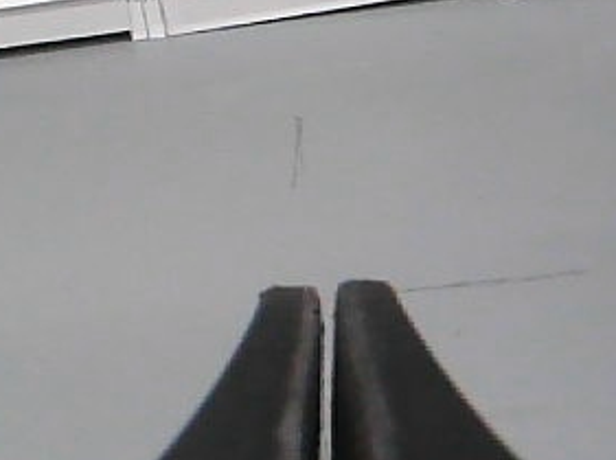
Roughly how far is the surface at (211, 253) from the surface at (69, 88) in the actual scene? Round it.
0.79 metres

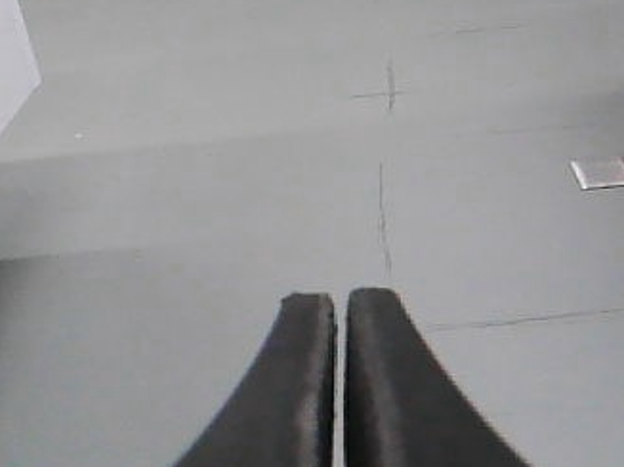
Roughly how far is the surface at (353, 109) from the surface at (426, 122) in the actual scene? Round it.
0.22 metres

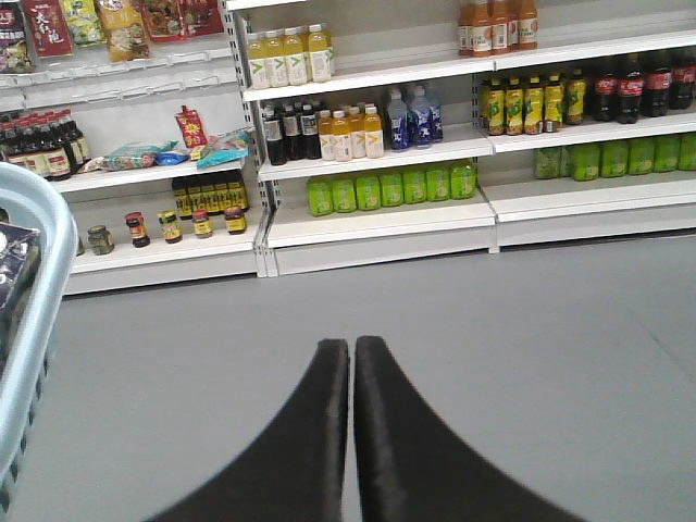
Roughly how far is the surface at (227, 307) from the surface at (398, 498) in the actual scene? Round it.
2.01 metres

